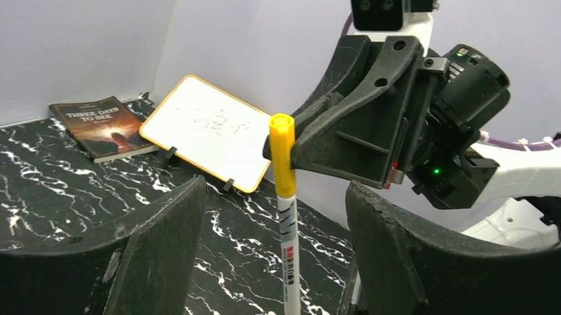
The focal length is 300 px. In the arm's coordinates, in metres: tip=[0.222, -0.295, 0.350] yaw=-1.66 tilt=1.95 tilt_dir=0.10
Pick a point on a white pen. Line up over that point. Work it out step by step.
White pen: pixel (289, 259)
Where the gripper would land: (274, 188)
Gap right in the image ≈ 0.028 m
Gap up in the image ≈ 0.001 m
Image right, in the arm's axes = (cos(yaw), sin(yaw)) = (cos(-1.66), sin(-1.66)) = (-0.089, -0.996)
Image up, in the arm's axes = (-sin(yaw), cos(yaw)) = (0.996, -0.089)
Move = gap right * image right + gap up * image up = 0.028 * (-0.089, -0.996) + 0.001 * (0.996, -0.089) = (-0.001, -0.028) m
New position = tip + move = (0.222, -0.295) + (-0.001, -0.028) = (0.221, -0.323) m
Length of the move = sqrt((-0.001)^2 + (-0.028)^2) = 0.028 m
Lined up already (within 0.02 m)? 0.028 >= 0.02, so no
